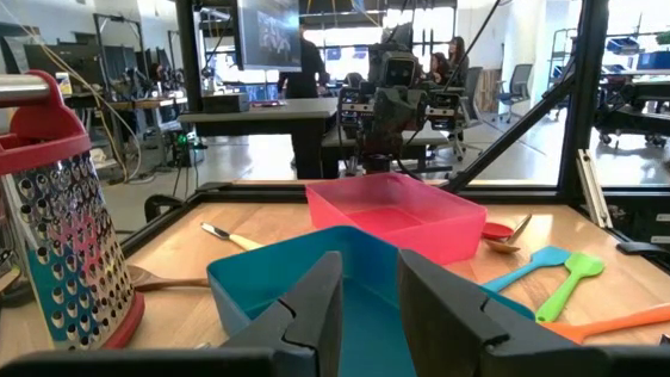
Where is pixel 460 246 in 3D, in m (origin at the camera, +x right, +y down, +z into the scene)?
(0.165, 0.076, 0.509)

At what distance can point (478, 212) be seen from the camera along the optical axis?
0.506 meters

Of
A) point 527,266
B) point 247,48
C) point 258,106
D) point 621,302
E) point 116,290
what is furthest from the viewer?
point 258,106

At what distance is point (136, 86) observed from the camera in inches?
179.55

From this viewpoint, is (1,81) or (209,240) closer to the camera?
(1,81)

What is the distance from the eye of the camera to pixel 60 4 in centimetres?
445.0

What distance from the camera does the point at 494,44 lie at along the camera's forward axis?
4442 mm

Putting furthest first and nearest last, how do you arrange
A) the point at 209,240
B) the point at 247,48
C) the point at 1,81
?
the point at 247,48
the point at 209,240
the point at 1,81

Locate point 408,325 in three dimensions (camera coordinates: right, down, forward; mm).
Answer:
(18, 33, 93)

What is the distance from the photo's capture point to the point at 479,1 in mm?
4036

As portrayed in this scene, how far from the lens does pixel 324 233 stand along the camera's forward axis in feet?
1.530

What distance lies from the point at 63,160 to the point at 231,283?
0.194 m

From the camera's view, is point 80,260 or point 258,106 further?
point 258,106

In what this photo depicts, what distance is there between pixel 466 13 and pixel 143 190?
3.805m

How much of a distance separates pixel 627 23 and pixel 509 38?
121.8 cm

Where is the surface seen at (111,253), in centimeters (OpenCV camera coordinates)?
(-21.5, 6.2, 36.3)

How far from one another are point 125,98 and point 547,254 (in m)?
4.996

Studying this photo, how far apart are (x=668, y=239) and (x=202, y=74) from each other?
3.913 feet

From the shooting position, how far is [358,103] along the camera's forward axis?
0.589 metres

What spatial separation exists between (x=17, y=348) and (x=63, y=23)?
552.9 centimetres

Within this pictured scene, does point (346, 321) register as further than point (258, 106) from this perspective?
No

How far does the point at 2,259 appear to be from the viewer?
0.273 m

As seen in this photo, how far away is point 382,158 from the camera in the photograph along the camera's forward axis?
29.25 inches
